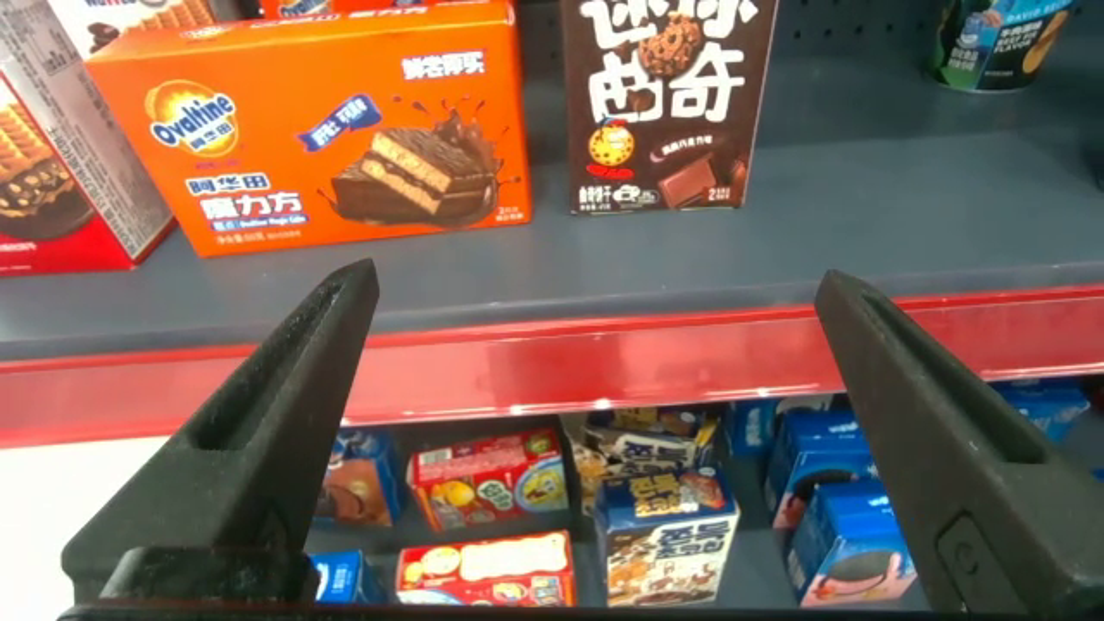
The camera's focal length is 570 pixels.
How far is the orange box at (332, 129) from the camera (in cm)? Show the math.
Real span ≈ 16.7 cm
Edges: (135, 147), (522, 112)
Apparent span = √((522 - 135)² + (147 - 112)²) = 389 px
Depth = focal length · real span / apparent span = 570 · 16.7 / 389 = 24.5 cm
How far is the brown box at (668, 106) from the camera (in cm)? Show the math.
Real span ≈ 8.3 cm
Edges: (568, 106), (758, 106)
Apparent span = 758 - 568 = 190 px
Depth = focal length · real span / apparent span = 570 · 8.3 / 190 = 24.9 cm
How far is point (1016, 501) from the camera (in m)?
0.071
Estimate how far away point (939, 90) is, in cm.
36.4
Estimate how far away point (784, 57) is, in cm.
41.1
